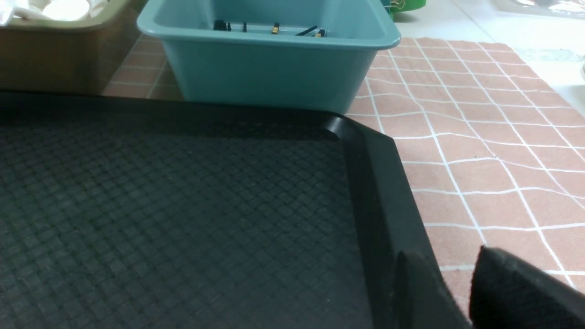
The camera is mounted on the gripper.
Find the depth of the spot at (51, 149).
roughly 34.6 cm

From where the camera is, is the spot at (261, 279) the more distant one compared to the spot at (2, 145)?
no

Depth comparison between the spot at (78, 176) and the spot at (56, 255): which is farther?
the spot at (78, 176)

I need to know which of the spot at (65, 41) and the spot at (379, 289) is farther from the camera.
the spot at (65, 41)

